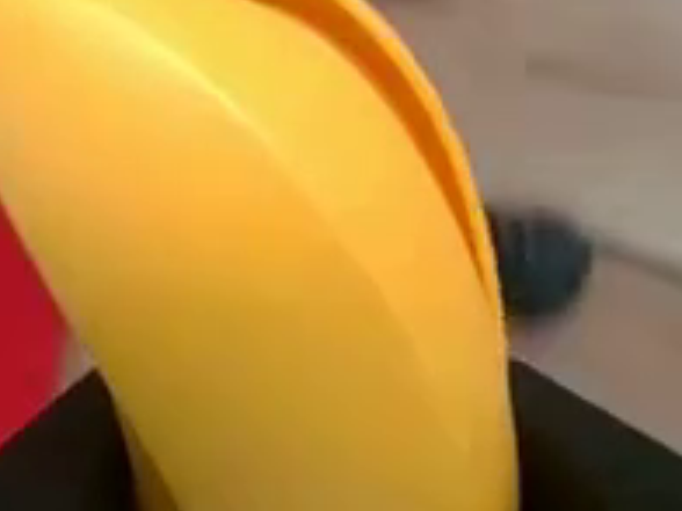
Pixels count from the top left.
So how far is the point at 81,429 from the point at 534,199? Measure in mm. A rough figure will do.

approximately 168 millimetres

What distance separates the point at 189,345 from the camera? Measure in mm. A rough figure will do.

approximately 79 millimetres

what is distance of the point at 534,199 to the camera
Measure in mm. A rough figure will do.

approximately 243 millimetres

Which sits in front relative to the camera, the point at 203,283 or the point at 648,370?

the point at 203,283

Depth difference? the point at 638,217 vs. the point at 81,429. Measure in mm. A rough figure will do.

approximately 153 millimetres

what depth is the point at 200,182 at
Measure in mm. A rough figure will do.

approximately 75 millimetres

